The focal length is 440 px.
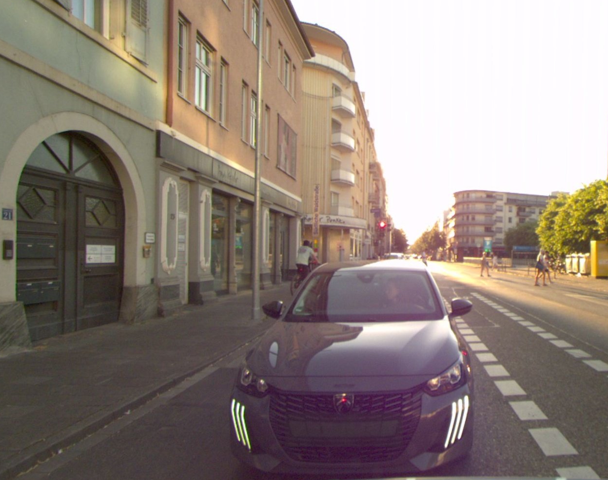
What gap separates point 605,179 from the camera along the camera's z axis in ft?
89.0

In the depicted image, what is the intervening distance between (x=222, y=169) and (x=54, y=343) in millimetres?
6427

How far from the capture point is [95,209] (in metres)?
8.95

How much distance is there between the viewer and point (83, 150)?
865 centimetres

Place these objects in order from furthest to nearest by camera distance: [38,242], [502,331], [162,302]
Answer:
[162,302], [502,331], [38,242]

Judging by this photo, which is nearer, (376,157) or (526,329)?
(526,329)

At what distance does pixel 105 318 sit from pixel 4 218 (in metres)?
2.84

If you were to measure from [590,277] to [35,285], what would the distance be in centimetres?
2885

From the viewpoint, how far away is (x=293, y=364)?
320 cm

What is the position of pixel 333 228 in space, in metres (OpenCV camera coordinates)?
(3.04, -0.99, 40.29)

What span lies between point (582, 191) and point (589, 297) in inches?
791

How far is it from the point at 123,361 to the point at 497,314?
27.0 ft

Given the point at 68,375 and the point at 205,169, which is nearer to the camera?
the point at 68,375

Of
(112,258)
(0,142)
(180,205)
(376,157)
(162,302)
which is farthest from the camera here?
(376,157)

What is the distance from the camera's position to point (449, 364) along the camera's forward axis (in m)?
2.97

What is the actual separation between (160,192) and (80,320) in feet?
9.62

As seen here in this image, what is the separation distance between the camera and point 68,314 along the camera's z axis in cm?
827

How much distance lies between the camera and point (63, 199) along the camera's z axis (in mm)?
8173

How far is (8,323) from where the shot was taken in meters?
6.78

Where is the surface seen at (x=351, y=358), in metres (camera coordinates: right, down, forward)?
(0.37, 0.86, 3.19)

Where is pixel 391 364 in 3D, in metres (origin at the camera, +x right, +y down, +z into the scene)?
(0.62, 0.87, 2.99)

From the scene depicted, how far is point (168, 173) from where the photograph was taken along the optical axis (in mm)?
10387

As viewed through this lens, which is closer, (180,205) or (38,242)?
(38,242)
